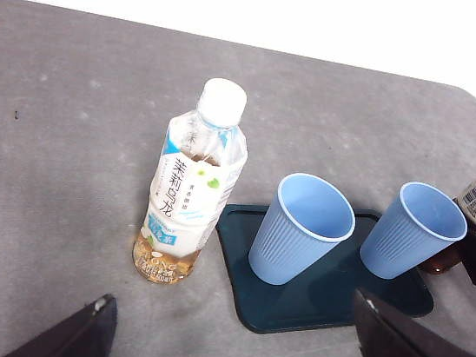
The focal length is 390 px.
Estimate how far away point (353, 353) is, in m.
0.42
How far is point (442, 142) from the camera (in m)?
0.80
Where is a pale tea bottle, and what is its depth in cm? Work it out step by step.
Position in the image: (190, 195)
Edge pixels: (155, 170), (230, 192)
Span in pixels = sqrt((230 - 155)^2 + (192 - 170)^2) = 78 px
True span: about 6.1 cm
Depth = focal length * true span / span in pixels = 390 * 6.1 / 78 = 30.5 cm
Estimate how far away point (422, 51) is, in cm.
92.3
